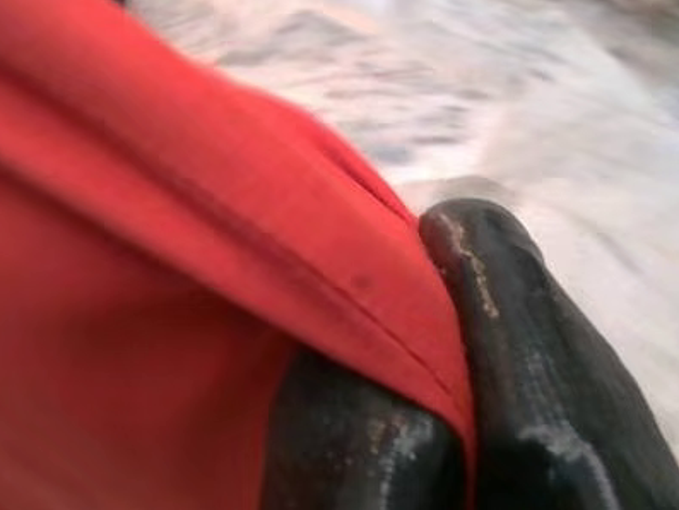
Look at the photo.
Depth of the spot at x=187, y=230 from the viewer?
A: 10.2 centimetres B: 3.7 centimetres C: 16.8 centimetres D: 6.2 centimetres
D
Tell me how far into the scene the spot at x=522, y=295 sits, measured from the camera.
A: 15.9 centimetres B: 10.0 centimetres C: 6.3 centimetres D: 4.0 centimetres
C
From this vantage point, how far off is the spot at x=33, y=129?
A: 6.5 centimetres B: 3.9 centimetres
A
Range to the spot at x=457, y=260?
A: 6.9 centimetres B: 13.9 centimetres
A
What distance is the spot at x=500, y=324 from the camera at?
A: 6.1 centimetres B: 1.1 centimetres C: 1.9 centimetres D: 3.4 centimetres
A
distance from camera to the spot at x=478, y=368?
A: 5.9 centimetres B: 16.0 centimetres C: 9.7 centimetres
A
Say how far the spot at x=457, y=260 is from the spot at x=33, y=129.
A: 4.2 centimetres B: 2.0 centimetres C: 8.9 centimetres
A
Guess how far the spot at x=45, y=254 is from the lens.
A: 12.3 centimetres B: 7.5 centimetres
B
